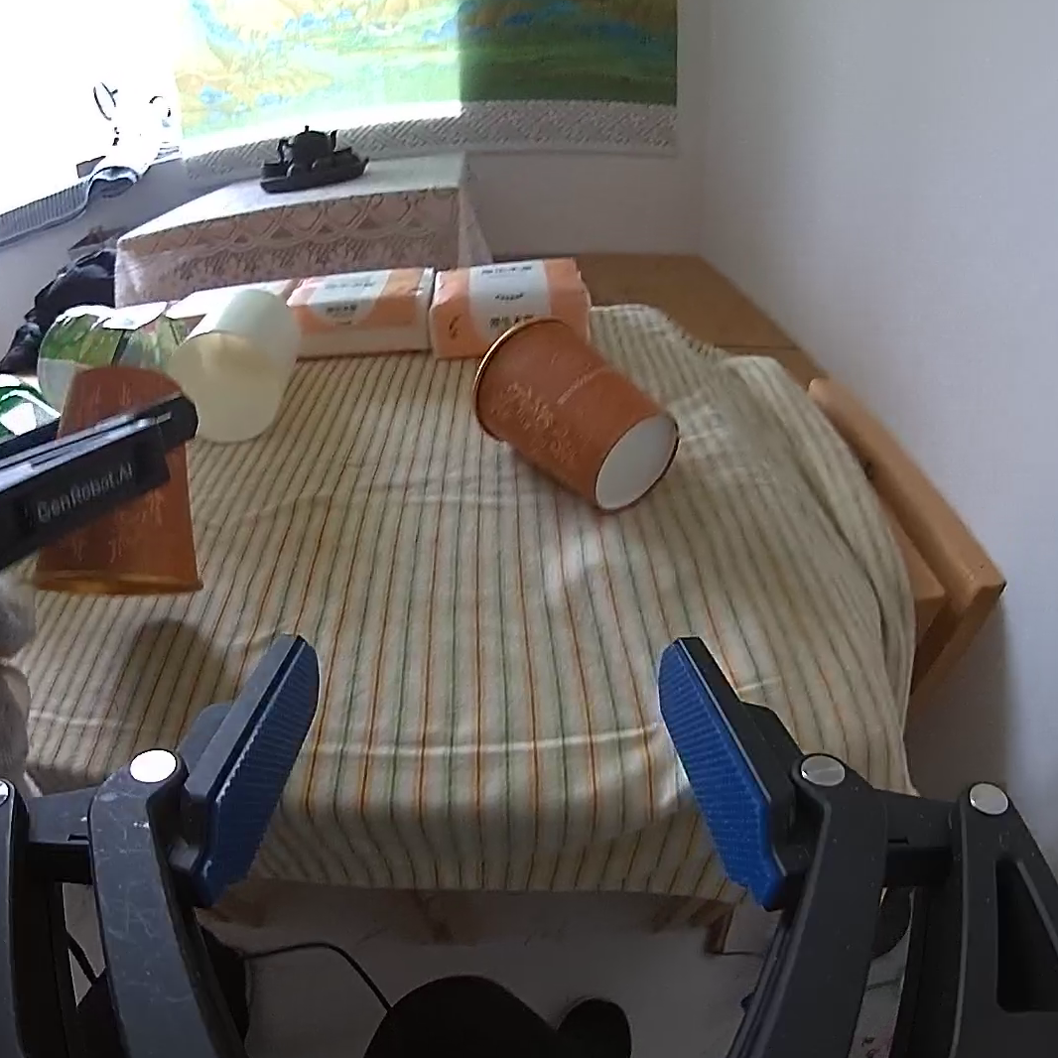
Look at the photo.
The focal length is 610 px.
Could a parallel gripper set to 14 cm close around the orange cup at 546,394? Yes or no?
Answer: Yes
Need to know how long the orange cup at 546,394 is before moving on. Answer in centimetres.
Answer: 10.5
How distant is the white cup at 232,367 from the striped cloth at 485,627? Answer in centimetres.
Answer: 21.7
In terms of distance to the camera, which is greater: the striped cloth at 485,627 or the green bottle at 6,408?
Answer: green bottle
Out of the orange cup at 546,394 and the white cup at 232,367, which one is the farther away?
Answer: white cup
Find the distance between the green bottle at 6,408 and the orange cup at 546,394. Answer in centimetres.
Answer: 33.2
